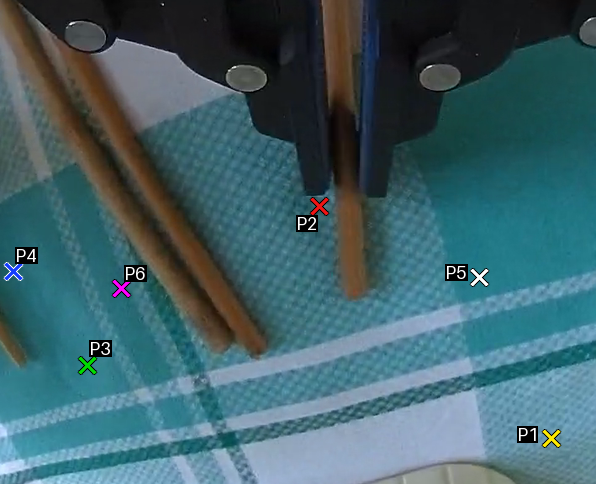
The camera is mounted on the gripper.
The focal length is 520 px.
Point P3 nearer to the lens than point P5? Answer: no
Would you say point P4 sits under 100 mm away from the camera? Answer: no
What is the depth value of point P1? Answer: 144 mm
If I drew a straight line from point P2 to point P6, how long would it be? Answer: 62 mm
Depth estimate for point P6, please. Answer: 146 mm
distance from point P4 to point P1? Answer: 182 mm
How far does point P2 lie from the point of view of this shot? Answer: 133 mm
